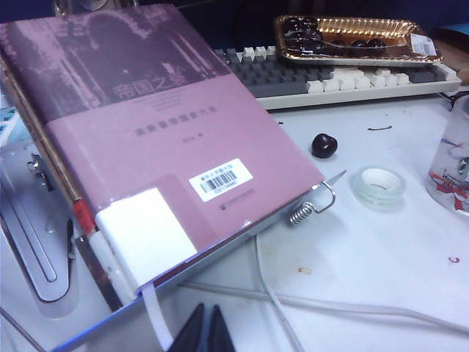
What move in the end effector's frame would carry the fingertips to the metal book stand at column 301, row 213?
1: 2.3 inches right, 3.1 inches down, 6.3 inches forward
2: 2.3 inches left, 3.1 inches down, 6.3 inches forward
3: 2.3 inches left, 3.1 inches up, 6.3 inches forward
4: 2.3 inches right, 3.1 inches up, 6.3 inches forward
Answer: 1
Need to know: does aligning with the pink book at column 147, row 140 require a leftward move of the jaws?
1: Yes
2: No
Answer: 1
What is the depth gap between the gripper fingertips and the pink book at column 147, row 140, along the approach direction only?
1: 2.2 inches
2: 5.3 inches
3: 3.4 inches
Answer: 2
